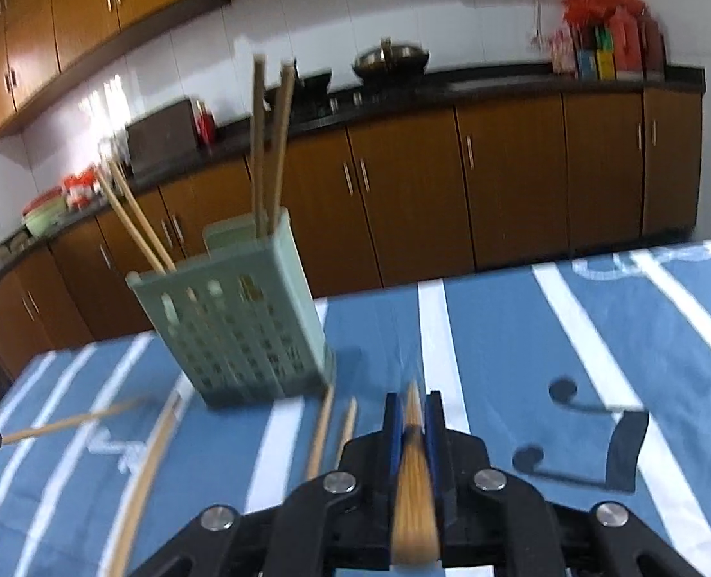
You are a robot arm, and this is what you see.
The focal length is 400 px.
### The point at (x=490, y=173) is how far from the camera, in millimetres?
Approx. 1351 millimetres.

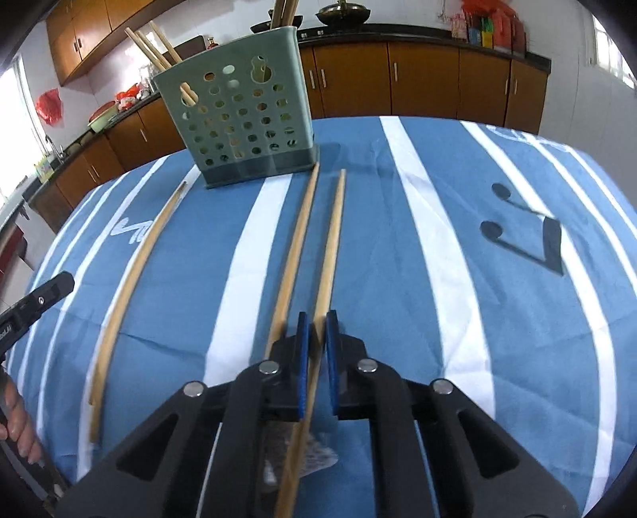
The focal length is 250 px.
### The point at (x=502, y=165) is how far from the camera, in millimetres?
Approx. 209 millimetres.

